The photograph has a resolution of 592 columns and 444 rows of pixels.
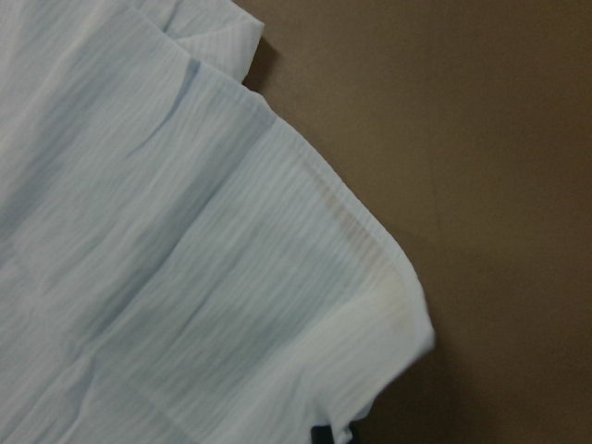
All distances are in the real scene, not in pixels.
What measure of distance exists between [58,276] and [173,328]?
0.253ft

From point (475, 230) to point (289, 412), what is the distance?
11.4 centimetres

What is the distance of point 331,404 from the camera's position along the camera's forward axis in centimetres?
17.2

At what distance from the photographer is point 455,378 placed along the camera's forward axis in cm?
18.1

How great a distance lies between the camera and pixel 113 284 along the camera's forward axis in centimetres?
22.7

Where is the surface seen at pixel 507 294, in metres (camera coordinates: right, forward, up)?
(0.091, 0.184, -0.032)

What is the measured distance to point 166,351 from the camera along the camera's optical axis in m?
0.212

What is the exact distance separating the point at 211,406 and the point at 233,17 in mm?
213

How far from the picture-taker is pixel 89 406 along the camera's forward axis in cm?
21.3

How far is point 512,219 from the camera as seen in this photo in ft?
0.625

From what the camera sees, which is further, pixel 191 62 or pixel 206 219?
pixel 191 62

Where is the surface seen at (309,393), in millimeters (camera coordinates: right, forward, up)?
(5, 180, -73)

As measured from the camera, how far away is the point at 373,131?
216 mm

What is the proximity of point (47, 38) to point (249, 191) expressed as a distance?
0.616 ft

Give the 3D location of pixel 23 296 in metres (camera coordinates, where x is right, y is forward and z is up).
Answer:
(-0.153, 0.239, -0.043)

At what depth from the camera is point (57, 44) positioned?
280 millimetres

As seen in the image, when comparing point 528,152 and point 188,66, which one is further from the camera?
point 188,66

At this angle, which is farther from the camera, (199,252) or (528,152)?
(199,252)

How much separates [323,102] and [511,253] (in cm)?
11.8

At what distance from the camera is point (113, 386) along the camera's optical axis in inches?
8.38

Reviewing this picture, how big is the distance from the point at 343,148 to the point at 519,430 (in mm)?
145
